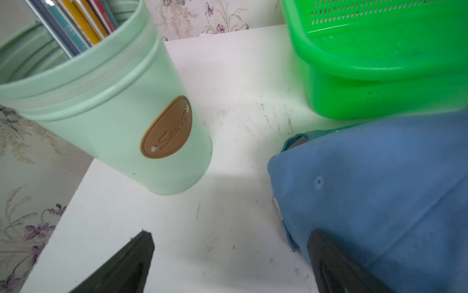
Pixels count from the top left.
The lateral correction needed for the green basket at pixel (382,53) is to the right.
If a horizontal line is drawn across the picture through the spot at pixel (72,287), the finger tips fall above it.
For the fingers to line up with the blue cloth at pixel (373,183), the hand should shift 7 cm right.
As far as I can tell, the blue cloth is 8 cm from the camera.
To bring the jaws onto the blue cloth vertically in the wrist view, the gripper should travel 4 cm up.
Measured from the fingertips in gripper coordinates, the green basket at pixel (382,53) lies 23 cm right, 9 cm up and 22 cm forward.
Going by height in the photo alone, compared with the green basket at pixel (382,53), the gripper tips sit lower.
